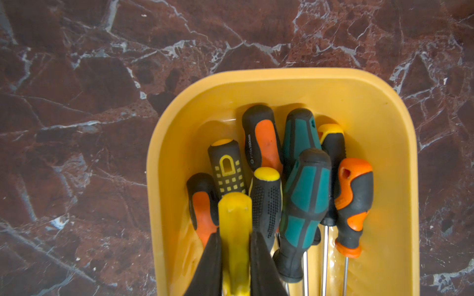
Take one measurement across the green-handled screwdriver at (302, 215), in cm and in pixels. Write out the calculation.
True size ≈ 2.5 cm
Edge pixels: (282, 212), (321, 218)
Apparent size = √((321 − 282)² + (218 − 212)²) = 39 px
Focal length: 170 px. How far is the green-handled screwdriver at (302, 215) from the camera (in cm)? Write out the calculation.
Depth = focal length × true size ÷ apparent size = 170 × 2.5 ÷ 39 = 10.9 cm
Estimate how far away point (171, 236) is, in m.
0.099
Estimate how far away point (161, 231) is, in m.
0.086
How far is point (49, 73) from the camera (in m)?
0.131
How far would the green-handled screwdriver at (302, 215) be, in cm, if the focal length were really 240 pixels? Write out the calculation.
Depth = focal length × true size ÷ apparent size = 240 × 2.5 ÷ 39 = 15.4 cm
